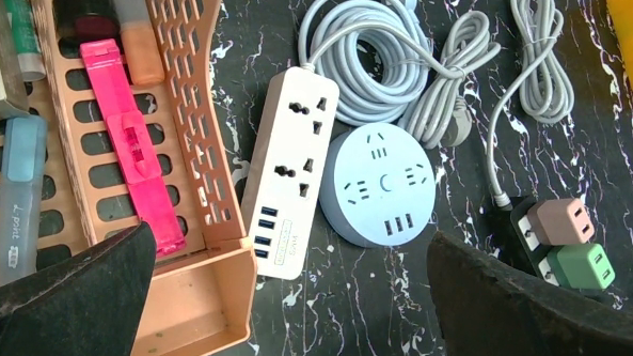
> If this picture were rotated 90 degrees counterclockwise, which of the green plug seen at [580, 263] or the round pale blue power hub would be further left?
the round pale blue power hub
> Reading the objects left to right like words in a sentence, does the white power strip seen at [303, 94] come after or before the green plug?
before
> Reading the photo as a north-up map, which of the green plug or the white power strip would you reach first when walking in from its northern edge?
the white power strip
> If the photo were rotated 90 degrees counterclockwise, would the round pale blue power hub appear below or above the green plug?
below
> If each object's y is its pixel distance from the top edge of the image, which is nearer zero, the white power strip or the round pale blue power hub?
the white power strip
